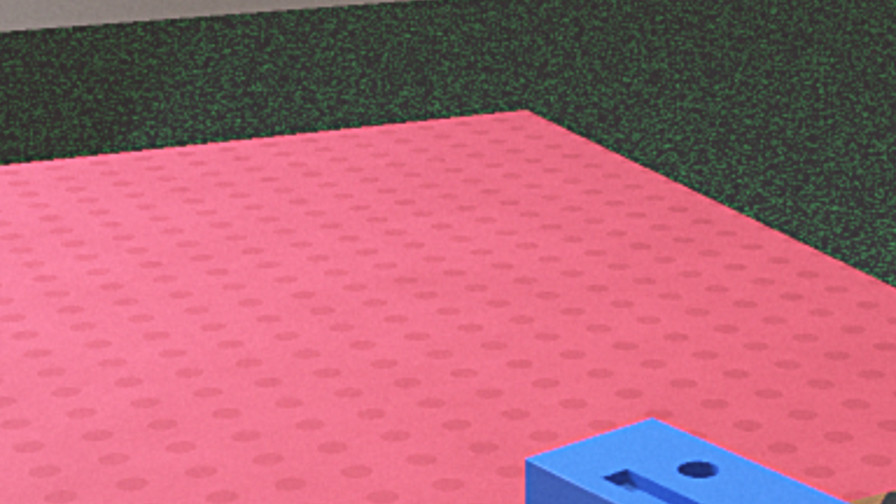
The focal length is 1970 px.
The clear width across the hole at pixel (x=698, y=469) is 0.016 m.
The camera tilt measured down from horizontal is 17°.
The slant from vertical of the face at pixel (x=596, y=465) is 89°.
